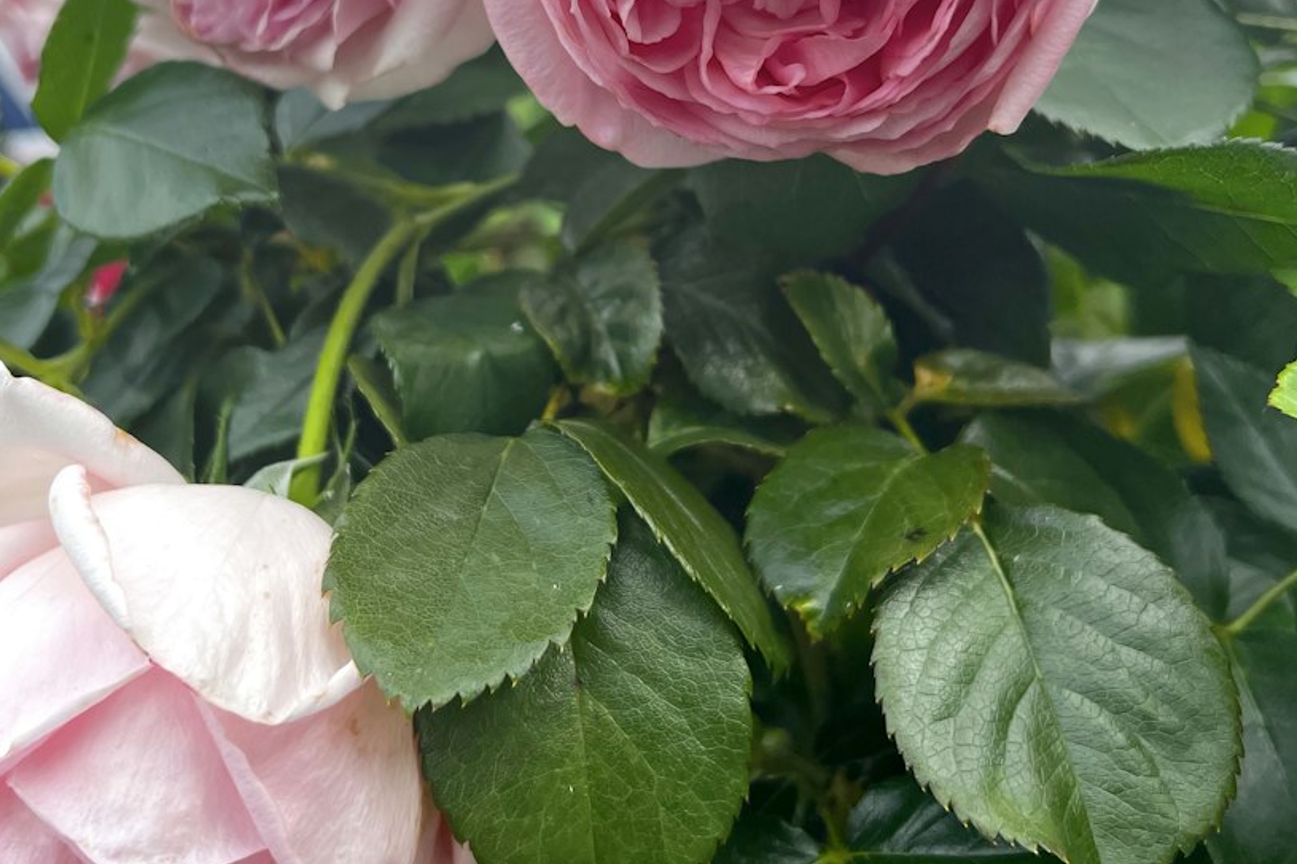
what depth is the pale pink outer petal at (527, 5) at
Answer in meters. About 0.287 m.
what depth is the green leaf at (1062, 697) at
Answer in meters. About 0.272 m.
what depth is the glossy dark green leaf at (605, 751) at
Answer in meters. About 0.265 m.
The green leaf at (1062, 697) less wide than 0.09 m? Yep.
